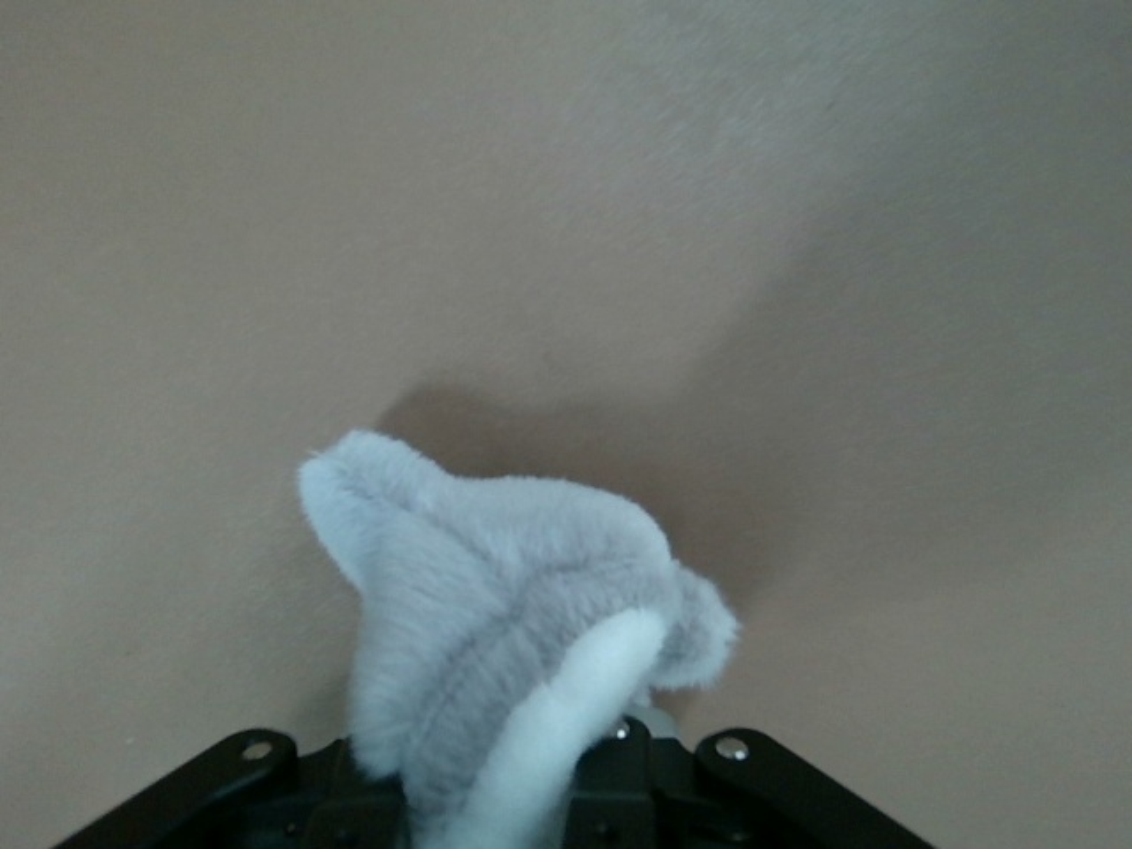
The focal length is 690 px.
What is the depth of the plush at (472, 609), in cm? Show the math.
Actual size ~ 6.1 cm
Opposite edges: (350, 740), (588, 486)
Apparent size = sqrt((588 - 350)**2 + (740 - 486)**2) = 348 px
Depth = focal length * actual size / apparent size = 690 * 6.1 / 348 = 12.1 cm
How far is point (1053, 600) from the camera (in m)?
0.162
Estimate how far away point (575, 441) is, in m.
0.164
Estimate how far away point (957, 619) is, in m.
0.164
